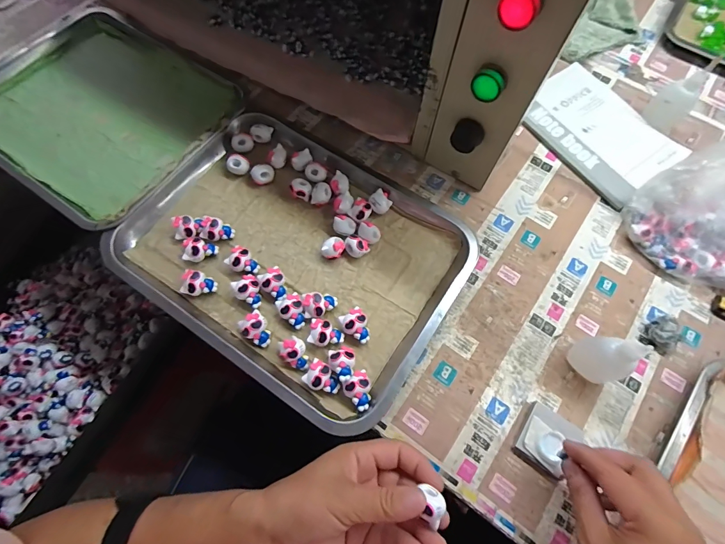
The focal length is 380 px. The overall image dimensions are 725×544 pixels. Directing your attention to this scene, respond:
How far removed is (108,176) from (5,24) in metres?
0.355

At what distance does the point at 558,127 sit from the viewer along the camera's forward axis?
1.595 feet

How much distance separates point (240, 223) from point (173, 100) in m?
0.215

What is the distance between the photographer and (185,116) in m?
0.485

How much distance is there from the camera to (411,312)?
1.289ft

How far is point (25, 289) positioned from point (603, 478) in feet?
2.565

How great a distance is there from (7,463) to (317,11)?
757 millimetres

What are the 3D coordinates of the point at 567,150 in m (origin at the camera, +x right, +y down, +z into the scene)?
(0.261, -0.155, 0.477)

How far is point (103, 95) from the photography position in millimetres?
499

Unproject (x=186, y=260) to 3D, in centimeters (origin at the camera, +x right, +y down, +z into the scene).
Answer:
(-18.7, -1.3, 39.9)

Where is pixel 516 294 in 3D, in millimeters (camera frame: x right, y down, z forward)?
(168, 25, 410)

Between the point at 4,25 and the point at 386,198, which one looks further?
the point at 4,25

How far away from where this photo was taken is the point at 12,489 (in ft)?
1.638

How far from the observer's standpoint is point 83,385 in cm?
53.7

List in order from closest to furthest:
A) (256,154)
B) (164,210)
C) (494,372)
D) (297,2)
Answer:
1. (494,372)
2. (164,210)
3. (256,154)
4. (297,2)

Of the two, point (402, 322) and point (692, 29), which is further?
point (692, 29)

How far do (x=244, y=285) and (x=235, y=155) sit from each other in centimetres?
16.2

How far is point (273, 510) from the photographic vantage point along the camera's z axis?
0.255 metres

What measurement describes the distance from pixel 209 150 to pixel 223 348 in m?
0.243

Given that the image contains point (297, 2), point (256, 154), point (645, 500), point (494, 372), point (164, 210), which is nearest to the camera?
point (645, 500)

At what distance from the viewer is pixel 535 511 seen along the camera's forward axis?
337mm

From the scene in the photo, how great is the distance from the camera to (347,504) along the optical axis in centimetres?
25.3
